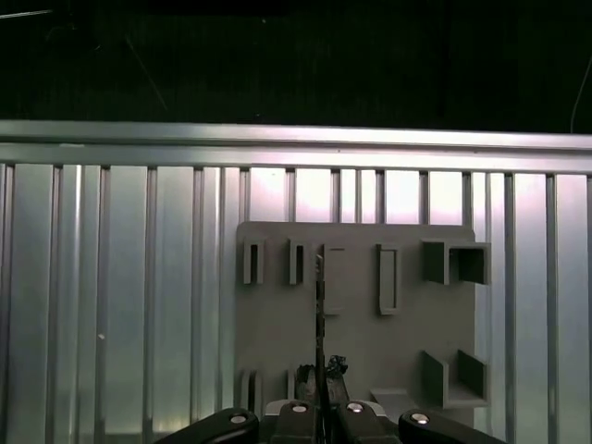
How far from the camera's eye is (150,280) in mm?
308

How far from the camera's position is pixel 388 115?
1.127 meters

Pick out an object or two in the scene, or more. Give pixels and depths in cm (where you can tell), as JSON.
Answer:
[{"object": "grey holder", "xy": [361, 351], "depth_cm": 30.9}, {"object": "ram", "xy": [319, 314]}, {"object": "slatted table", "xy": [139, 306], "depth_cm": 30.7}]

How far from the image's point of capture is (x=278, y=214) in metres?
0.316

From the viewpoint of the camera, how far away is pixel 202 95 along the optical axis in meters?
1.103

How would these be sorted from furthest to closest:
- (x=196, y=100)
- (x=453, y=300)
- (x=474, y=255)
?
1. (x=196, y=100)
2. (x=453, y=300)
3. (x=474, y=255)

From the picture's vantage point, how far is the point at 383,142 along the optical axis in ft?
1.056

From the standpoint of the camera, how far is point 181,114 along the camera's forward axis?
1.101 meters

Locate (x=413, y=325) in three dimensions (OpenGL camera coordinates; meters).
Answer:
(0.101, -0.085, -0.313)

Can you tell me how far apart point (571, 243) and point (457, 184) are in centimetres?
11.9

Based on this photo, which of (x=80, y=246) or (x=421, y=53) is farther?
(x=421, y=53)

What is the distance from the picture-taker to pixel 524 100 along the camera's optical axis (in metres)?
1.162

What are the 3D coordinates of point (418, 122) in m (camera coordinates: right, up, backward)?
(0.380, 0.321, -1.133)

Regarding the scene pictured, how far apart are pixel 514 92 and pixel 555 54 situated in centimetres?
19.6

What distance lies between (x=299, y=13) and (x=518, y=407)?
1.162 meters

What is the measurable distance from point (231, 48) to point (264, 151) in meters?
0.939

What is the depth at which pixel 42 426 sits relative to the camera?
301 mm

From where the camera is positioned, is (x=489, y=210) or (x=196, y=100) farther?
(x=196, y=100)
